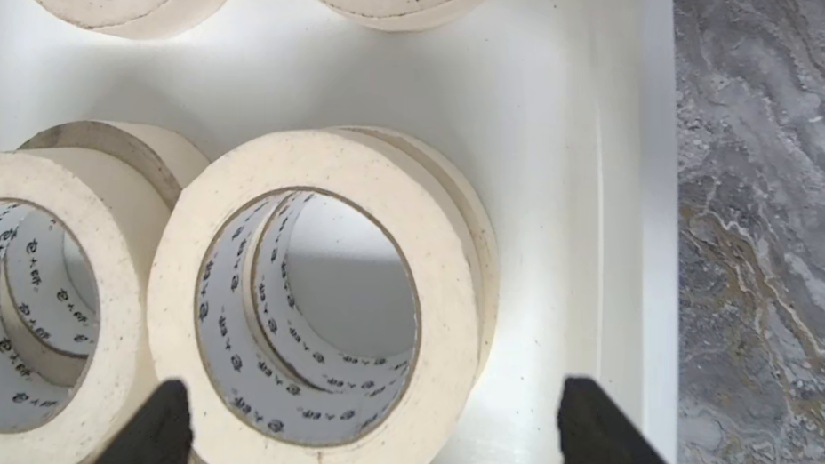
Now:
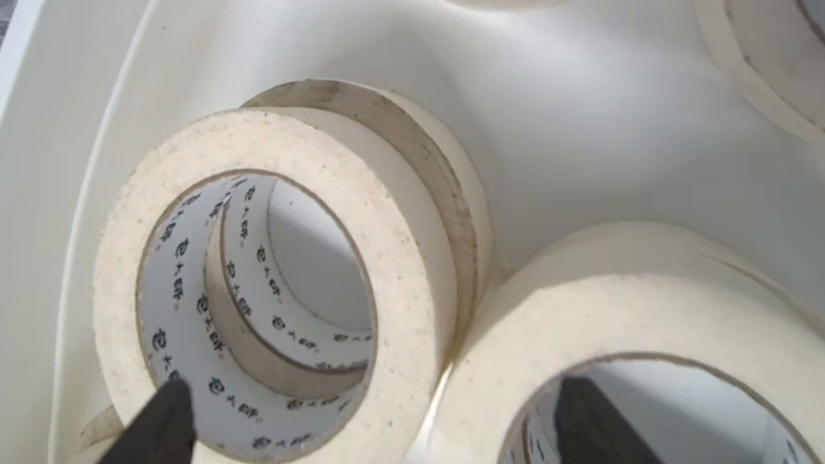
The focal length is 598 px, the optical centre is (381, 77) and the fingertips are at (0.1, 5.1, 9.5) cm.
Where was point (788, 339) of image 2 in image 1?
[328, 146]
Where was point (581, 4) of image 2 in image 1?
[234, 4]
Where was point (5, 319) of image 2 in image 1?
out of view
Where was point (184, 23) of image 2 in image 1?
out of view
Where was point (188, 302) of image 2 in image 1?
out of view
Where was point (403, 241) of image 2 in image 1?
[92, 202]
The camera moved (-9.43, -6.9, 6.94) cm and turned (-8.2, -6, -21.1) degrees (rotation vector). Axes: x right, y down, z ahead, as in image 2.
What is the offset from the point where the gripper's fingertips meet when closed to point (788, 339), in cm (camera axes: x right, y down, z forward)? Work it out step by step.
Same point in image 1: (328, 146)
Lens distortion: small
With the camera's turn undone = (328, 146) rotated by (8.2, 6, 21.1) degrees = (384, 50)
Disparity in x = 384 - 788 = -404 px
Pixels from centre = 384 - 381 = 3 px
Depth = (focal length * move right - pixels from centre * move ahead) / disparity = (598 * (-9.43) - 3 * 6.94) / (-404) = (-5639.14 - 20.82) / (-404) = -5659.96 / (-404) = 14.0 cm
Right of the camera ~ 9.6 cm
Down from the camera ~ 5.7 cm
Offset = (right, down, depth) - fingertips = (9.6, 5.7, 14.0) - (0.1, 5.1, 9.5) = (9.5, 0.6, 4.5) cm
Is that point where the fingertips would close? no
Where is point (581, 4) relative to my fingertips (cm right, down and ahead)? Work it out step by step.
Same point in image 1: (234, 4)
Lens distortion: small
With the camera's turn undone = (234, 4) rotated by (8.2, 6, 21.1) degrees = (346, -119)
Disparity in x = 346 - 581 = -235 px
Pixels from centre = 346 - 381 = -35 px
Depth = (focal length * move right - pixels from centre * move ahead) / disparity = (598 * (-9.43) - (-35) * 6.94) / (-235) = (-5639.14 - (-242.9)) / (-235) = -5396.24 / (-235) = 23.0 cm
Right of the camera ~ 7.7 cm
Down from the camera ~ -2.6 cm
Offset = (right, down, depth) - fingertips = (7.7, -2.6, 23.0) - (0.1, 5.1, 9.5) = (7.6, -7.7, 13.5) cm
Is that point where the fingertips would close? no
